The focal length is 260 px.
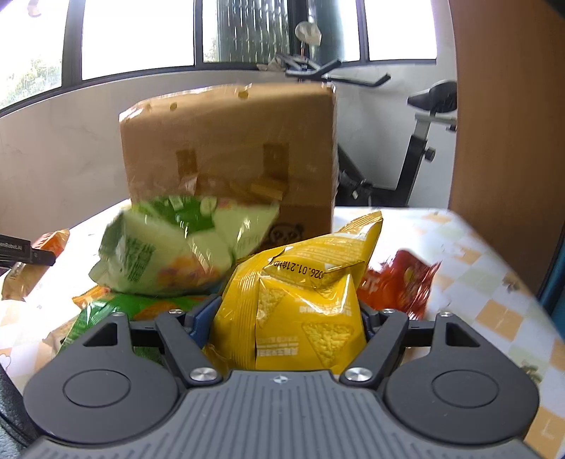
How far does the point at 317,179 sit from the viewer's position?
27.9 cm

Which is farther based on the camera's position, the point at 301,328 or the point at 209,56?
the point at 209,56

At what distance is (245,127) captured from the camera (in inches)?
10.37

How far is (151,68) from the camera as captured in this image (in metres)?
1.070

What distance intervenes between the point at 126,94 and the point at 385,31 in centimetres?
139.5

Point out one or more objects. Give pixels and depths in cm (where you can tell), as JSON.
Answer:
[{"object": "wooden panel", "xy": [505, 124]}, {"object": "red bag", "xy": [399, 282], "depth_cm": 21.4}, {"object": "tall cardboard box", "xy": [230, 148], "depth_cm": 28.0}, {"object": "yellow chip bag", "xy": [300, 293]}, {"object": "exercise bike", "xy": [417, 141], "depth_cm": 82.7}, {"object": "green chip bag", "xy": [177, 244]}]

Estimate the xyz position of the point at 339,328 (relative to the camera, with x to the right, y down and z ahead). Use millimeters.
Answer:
(22, 35, 94)

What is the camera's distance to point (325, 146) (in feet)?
0.861

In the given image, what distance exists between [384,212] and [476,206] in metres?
0.224

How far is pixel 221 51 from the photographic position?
1.306 m

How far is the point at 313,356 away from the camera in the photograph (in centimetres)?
9.0

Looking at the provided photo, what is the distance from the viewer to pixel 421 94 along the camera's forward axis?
72.5 centimetres

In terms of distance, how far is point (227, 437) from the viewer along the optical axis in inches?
1.46

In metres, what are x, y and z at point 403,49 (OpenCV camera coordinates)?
(0.651, -0.998, 1.037)

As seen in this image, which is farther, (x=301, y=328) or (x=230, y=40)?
(x=230, y=40)

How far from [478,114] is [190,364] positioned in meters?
0.627

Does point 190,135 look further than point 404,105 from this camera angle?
No

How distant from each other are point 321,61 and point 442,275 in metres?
1.698
